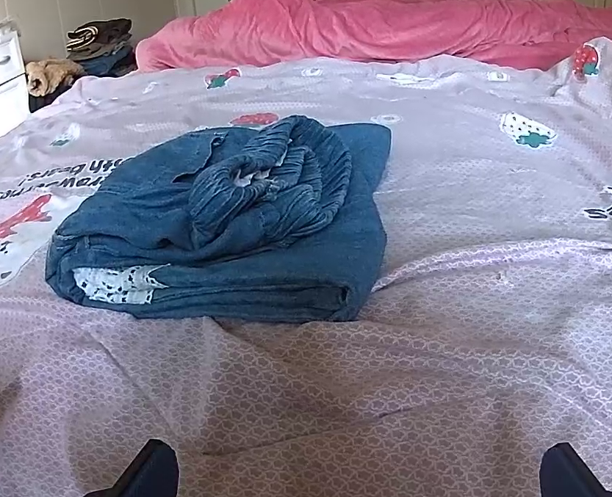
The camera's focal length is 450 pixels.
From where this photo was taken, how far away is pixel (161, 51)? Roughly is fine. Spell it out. Ninety-eight centimetres
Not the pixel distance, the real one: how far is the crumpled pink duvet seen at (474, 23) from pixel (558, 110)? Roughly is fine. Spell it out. Forty-one centimetres
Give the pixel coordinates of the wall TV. Not in this picture
